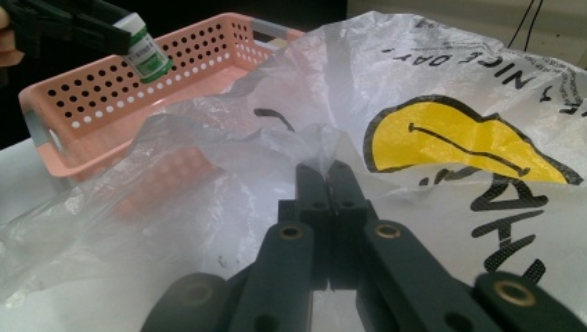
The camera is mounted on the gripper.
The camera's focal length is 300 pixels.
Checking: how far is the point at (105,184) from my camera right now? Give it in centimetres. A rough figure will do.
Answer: Around 23 cm.
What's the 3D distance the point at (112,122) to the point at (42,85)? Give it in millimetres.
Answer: Around 91 mm.
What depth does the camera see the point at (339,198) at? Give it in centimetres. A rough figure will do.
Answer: Around 8 cm.
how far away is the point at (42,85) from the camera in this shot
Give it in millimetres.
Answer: Around 349 mm.
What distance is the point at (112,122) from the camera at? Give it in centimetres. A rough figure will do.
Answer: Around 42 cm.
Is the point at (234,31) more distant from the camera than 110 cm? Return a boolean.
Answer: False
